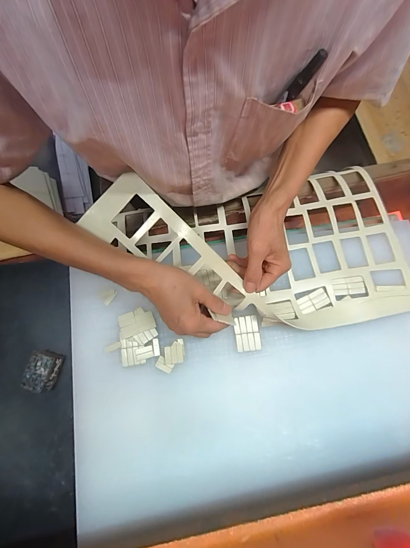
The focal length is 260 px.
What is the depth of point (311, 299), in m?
0.43
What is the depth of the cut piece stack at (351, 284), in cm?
43.5
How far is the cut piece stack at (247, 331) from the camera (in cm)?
41.9
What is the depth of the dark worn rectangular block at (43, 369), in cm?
42.8
